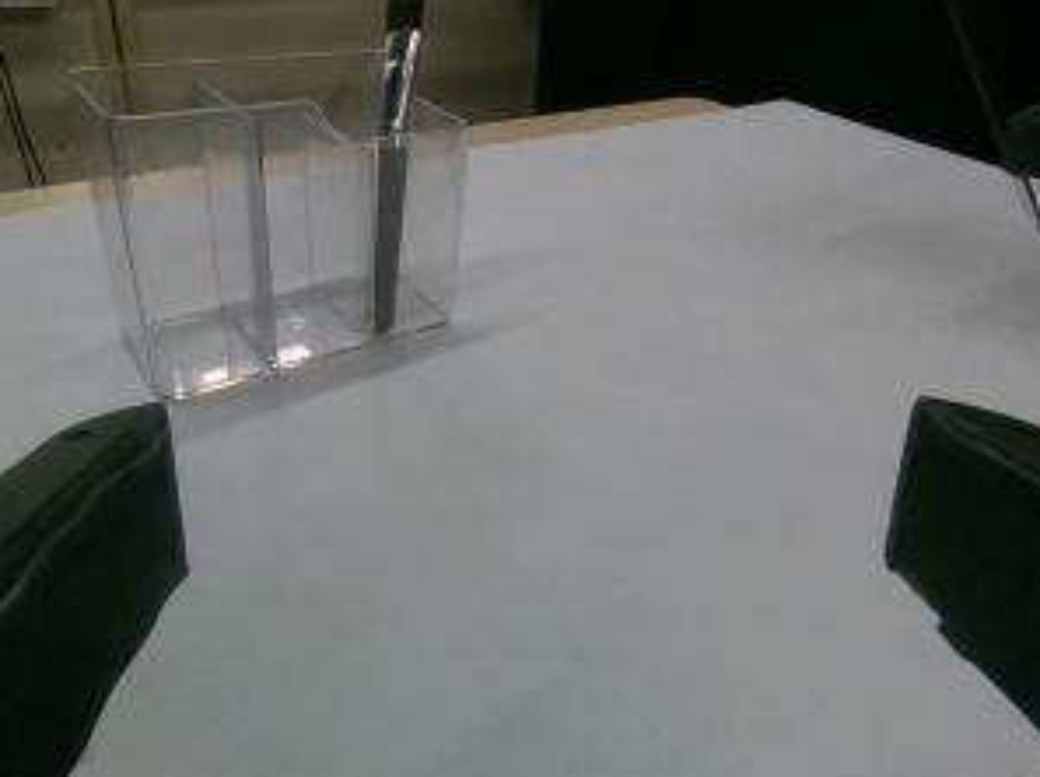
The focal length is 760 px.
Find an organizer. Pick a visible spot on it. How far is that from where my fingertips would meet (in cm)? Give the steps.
Where the fingertips would meet: pixel (524, 431), depth ≈ 11.4 cm
Organizer: pixel (239, 145), depth ≈ 23.5 cm
Forward = object depth - fingertip depth = 23.5 - 11.4 = 12.1 cm
Right of the fingertips ≈ -7.8 cm
Down from the fingertips ≈ -8.1 cm
Straight-line distance = √(forward² + right² + down²) = √(12.1² + (-7.8)² + (-8.1)²) = 16.5 cm
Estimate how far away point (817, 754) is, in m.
0.179
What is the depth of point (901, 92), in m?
1.031
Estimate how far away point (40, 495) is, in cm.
6.9
